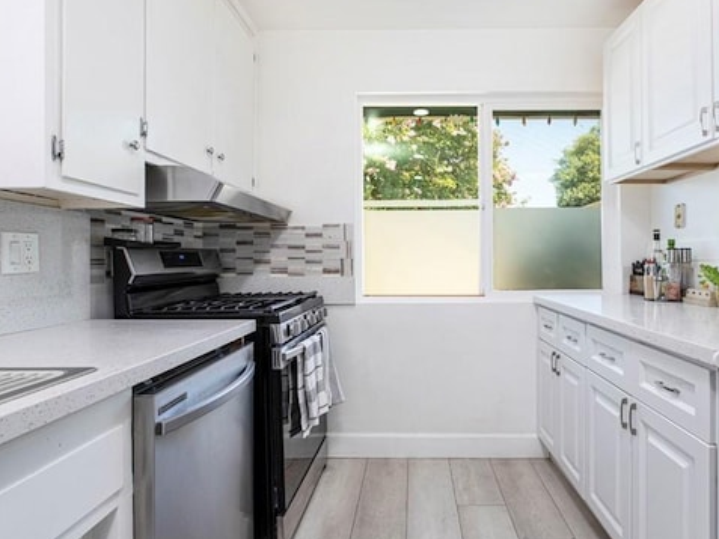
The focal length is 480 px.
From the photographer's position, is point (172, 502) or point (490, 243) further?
point (490, 243)

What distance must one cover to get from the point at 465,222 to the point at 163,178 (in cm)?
170

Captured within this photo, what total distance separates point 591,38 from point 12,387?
2993mm

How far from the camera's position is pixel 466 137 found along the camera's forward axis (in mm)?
2793

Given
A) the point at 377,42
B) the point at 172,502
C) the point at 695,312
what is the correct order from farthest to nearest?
the point at 377,42, the point at 695,312, the point at 172,502

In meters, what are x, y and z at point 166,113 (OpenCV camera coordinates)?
(-0.71, -0.58, 1.80)

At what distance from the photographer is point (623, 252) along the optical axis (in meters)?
2.55

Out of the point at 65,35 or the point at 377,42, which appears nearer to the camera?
the point at 65,35

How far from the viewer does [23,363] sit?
1.10 meters

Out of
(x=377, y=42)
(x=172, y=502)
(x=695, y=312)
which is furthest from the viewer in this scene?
(x=377, y=42)

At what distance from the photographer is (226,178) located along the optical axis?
2335mm

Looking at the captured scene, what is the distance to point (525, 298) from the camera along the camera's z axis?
272 cm

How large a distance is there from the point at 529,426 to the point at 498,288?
80 centimetres

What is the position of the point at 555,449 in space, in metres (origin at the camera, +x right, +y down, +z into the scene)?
(0.97, 0.89, 2.30)

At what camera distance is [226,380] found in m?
1.55

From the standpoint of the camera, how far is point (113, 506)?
1045mm

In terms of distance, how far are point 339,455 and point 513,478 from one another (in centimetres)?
95

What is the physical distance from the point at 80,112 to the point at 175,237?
117 centimetres

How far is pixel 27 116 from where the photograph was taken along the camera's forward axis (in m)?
1.24

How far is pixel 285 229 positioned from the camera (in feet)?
9.11

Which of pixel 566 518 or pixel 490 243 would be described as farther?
pixel 490 243

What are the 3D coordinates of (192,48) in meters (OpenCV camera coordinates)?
(-0.68, -0.90, 1.98)

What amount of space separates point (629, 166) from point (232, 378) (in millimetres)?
1974
